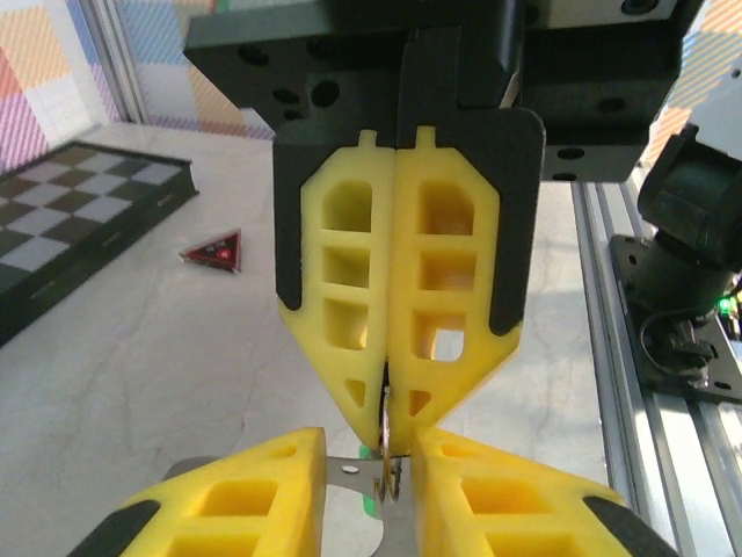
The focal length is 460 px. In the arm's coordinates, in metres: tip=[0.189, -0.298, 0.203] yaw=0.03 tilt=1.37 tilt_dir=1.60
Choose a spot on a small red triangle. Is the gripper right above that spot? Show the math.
Small red triangle: at (220, 252)
Going straight down, the gripper lands at: (368, 475)
Offset right in the image ≈ -0.140 m
Offset up in the image ≈ 0.321 m
Image right, in the arm's axes = (cos(yaw), sin(yaw)) = (cos(0.03), sin(0.03)) = (1.000, 0.030)
Image up, in the arm's axes = (-sin(yaw), cos(yaw)) = (-0.030, 1.000)
Move = offset right × image right + offset up × image up = -0.140 × (1.000, 0.030) + 0.321 × (-0.030, 1.000) = (-0.150, 0.317) m
Target = tip + move = (0.189, -0.298) + (-0.150, 0.317) = (0.039, 0.019) m
Length of the move = √((-0.150)² + 0.317²) = 0.351 m
Lined up (within 0.02 m)? 0.351 ≥ 0.02, so no
